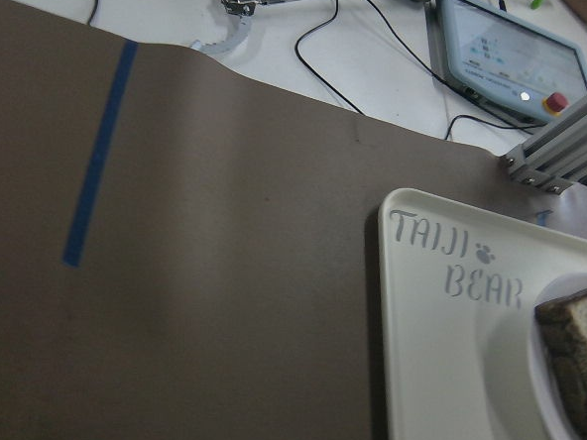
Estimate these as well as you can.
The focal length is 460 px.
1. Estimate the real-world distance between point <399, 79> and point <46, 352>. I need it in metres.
0.546
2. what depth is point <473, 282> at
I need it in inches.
15.5
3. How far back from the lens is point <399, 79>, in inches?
24.9
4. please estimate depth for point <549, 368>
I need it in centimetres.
38.8
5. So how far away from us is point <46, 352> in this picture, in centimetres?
23.9
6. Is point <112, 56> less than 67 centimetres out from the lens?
yes
